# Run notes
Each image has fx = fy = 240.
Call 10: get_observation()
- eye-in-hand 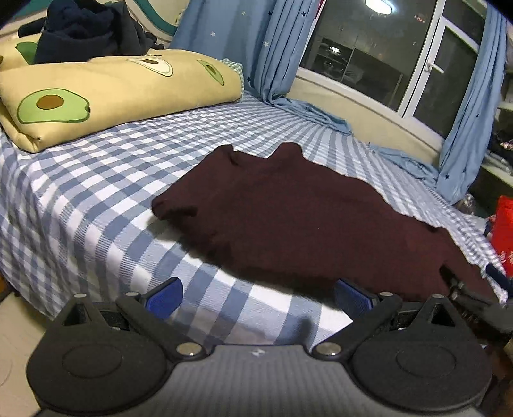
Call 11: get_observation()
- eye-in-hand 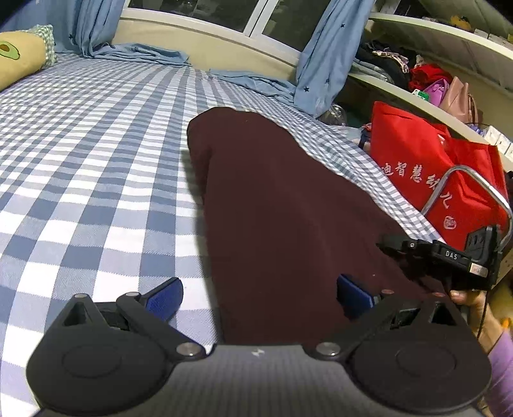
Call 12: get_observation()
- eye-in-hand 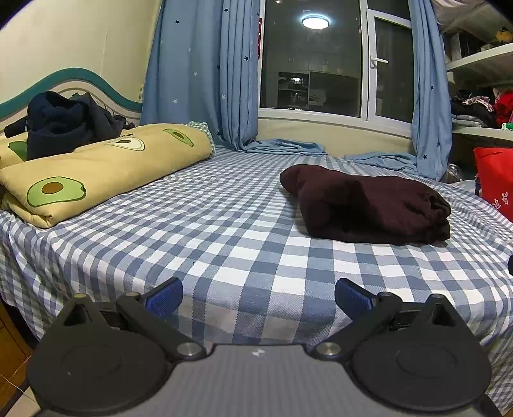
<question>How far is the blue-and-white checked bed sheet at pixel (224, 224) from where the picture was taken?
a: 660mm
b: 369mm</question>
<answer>b</answer>
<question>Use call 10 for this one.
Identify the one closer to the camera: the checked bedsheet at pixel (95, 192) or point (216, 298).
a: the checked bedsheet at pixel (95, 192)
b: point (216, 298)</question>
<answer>b</answer>
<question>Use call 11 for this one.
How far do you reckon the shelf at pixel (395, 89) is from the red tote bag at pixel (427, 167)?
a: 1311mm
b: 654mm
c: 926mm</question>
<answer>b</answer>
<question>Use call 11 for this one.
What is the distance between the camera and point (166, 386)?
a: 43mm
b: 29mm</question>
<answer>a</answer>
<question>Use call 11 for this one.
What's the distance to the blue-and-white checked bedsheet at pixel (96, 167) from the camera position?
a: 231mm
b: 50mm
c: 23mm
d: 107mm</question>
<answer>a</answer>
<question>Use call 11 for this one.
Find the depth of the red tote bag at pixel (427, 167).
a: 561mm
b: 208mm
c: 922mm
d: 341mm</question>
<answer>a</answer>
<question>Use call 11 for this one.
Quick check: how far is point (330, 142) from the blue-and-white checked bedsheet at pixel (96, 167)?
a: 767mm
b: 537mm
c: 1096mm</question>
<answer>a</answer>
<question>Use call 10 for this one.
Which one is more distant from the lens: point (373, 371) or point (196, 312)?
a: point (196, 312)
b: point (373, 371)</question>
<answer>a</answer>
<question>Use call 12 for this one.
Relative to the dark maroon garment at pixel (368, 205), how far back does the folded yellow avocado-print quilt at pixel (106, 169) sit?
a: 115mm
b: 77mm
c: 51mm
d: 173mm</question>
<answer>d</answer>
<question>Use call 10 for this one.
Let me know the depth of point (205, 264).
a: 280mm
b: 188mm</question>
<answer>b</answer>
